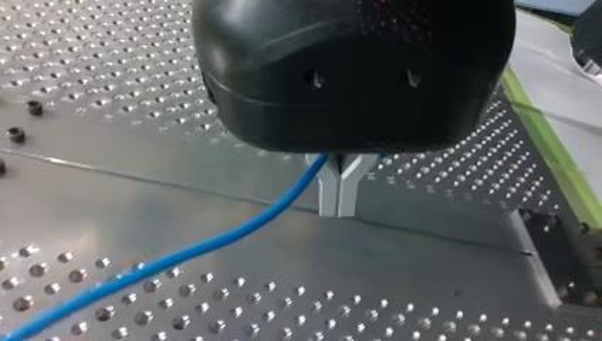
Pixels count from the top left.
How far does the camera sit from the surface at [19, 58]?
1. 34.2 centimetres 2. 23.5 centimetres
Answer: 1
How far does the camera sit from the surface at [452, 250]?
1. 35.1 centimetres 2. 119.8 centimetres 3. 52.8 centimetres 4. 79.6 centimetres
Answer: 1
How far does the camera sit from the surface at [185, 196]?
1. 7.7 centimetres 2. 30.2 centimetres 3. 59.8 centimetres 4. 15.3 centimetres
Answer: 2
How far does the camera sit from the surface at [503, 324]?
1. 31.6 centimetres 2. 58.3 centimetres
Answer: 1
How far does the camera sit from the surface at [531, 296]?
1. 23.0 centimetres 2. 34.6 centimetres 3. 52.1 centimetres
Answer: 2
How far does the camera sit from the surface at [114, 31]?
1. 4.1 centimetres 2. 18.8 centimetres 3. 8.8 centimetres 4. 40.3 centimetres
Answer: 4
